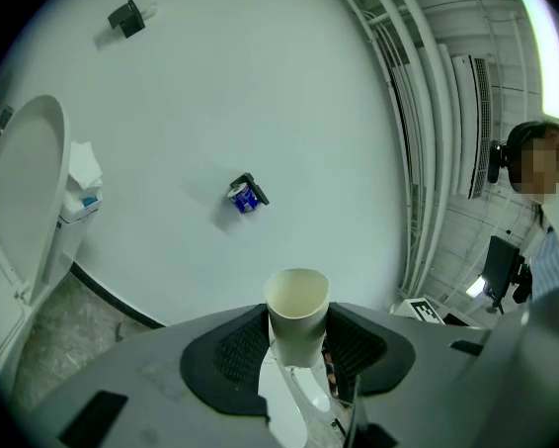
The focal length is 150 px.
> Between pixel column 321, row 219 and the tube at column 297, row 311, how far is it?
The segment joining the tube at column 297, row 311 and pixel column 321, row 219 has a length of 97cm.
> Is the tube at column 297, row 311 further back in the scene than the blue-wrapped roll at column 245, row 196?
Nope
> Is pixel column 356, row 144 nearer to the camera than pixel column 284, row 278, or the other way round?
Of pixel column 284, row 278 and pixel column 356, row 144, nearest the camera position is pixel column 284, row 278.
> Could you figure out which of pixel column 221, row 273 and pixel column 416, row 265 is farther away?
From the camera's viewpoint, the farther of pixel column 221, row 273 and pixel column 416, row 265 is pixel column 416, row 265.
